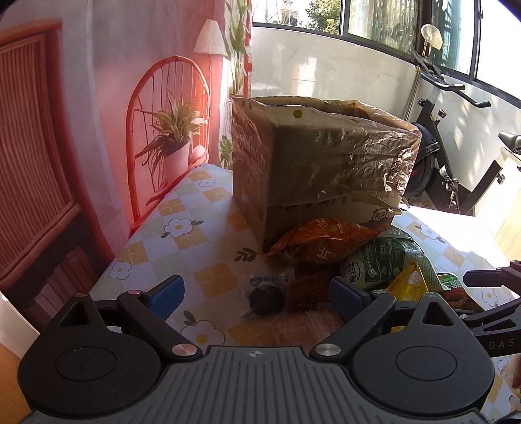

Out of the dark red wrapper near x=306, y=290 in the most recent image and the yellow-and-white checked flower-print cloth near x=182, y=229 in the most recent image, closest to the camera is the dark red wrapper.
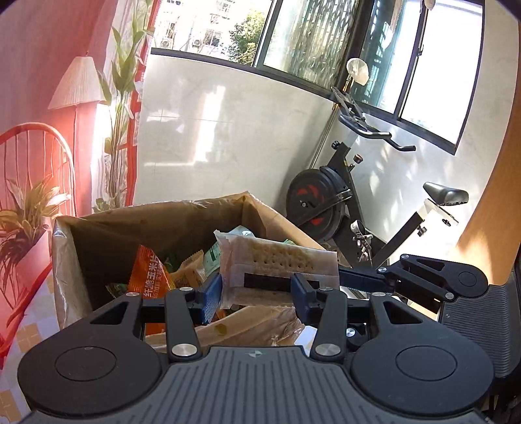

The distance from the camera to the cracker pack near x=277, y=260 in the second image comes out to 15.7 cm.
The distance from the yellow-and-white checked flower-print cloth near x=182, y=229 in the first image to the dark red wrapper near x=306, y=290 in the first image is 25.9 cm.
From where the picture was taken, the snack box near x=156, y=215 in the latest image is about 31.5 cm away.
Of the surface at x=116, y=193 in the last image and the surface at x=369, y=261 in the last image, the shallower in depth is the surface at x=116, y=193 in the last image.
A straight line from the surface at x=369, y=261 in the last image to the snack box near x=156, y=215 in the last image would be 117.9 cm long.
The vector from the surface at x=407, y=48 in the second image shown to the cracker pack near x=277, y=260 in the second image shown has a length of 189.7 cm.
